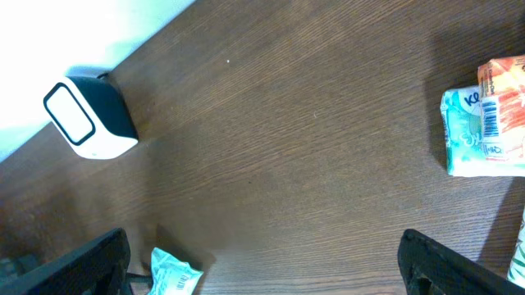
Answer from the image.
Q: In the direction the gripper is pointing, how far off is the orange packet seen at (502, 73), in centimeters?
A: Roughly 11.9 cm
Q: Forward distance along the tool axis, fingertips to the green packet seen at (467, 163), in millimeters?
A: Roughly 123 mm
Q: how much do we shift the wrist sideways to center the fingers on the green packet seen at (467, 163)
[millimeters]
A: Right 172 mm
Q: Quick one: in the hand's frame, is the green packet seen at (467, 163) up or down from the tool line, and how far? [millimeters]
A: Down 33 mm
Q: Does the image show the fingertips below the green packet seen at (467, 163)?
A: Yes
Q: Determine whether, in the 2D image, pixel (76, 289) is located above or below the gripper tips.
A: Below
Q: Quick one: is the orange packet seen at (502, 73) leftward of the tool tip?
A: No
